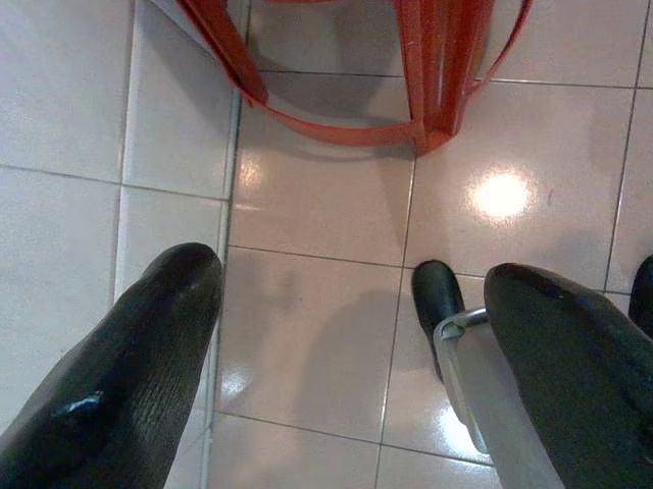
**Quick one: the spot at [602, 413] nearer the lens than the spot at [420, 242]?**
Yes

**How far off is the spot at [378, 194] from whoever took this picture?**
25.0 in

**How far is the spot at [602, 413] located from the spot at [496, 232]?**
22.8 in

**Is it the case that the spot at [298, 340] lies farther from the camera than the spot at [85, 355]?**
Yes

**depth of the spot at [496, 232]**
23.8 in

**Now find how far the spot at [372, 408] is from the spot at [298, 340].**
6.3 in

